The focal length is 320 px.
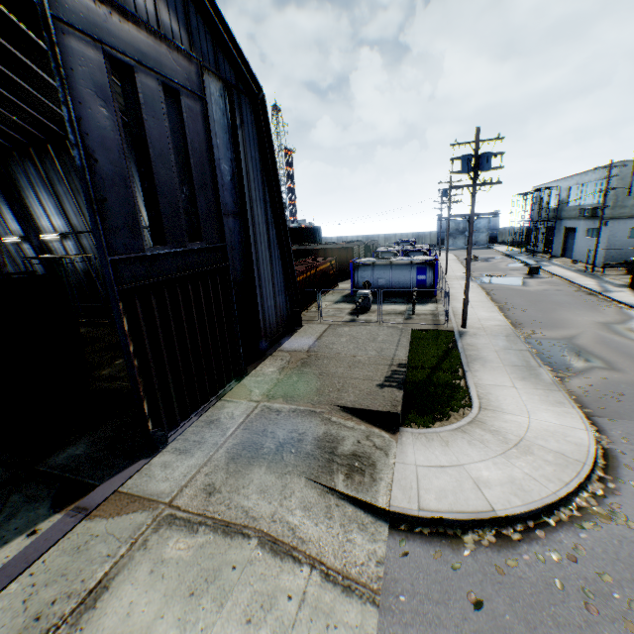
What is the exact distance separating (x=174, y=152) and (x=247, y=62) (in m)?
5.77

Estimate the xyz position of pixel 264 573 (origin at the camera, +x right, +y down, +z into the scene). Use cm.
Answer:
(-90, 433, 536)

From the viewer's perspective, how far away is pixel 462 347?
1512 centimetres

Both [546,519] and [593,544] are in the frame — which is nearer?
[593,544]

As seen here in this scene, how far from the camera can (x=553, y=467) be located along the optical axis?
769 centimetres

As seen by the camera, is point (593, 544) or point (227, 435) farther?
point (227, 435)

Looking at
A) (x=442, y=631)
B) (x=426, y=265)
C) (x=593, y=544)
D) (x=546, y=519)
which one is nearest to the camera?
(x=442, y=631)

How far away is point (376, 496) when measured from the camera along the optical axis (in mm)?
7102

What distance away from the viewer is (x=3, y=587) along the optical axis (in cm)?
525

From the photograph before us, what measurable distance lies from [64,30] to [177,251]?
475 centimetres

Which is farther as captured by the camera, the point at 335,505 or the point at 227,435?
the point at 227,435

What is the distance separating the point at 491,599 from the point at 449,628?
0.92 m

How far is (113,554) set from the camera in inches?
226

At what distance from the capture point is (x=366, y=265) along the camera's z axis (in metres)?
26.4

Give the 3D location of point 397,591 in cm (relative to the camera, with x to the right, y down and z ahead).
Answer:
(140, 476, 549)

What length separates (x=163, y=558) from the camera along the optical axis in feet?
18.4

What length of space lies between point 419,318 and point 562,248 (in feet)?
114

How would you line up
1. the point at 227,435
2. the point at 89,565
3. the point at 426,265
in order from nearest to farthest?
the point at 89,565, the point at 227,435, the point at 426,265

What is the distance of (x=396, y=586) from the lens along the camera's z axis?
557 cm

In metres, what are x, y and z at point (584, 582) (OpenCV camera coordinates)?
(4.60, 4.57, 5.44)

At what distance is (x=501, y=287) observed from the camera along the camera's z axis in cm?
2770

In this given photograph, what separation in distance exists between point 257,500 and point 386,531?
277cm

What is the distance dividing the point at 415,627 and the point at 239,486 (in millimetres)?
4039
